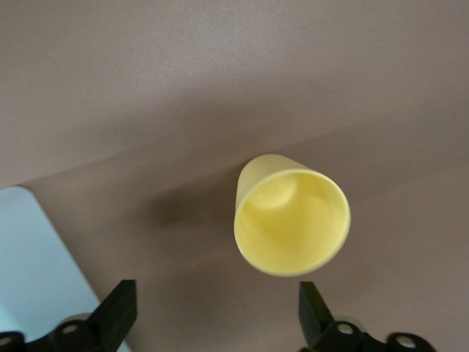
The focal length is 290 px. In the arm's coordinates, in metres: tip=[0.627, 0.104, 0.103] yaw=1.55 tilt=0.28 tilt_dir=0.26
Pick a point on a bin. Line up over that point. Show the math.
Bin: at (293, 223)
Spot straight below the gripper: (215, 205)
Error right in the image: about 0.065 m
Error up in the image: about -0.006 m
Image right, in the arm's axes = (cos(yaw), sin(yaw)) = (cos(1.55), sin(1.55)) = (0.021, 1.000)
Image up, in the arm's axes = (-sin(yaw), cos(yaw)) = (-1.000, 0.021)
Move = error right * image right + error up * image up = 0.065 * (0.021, 1.000) + (-0.006) * (-1.000, 0.021) = (0.007, 0.065) m
Goal = tip + move = (0.627, 0.104) + (0.007, 0.065) = (0.634, 0.169) m
Length of the move = sqrt(0.007^2 + 0.065^2) = 0.065 m
Lined up to begin with (within 0.02 m)? 0.065 >= 0.02, so no
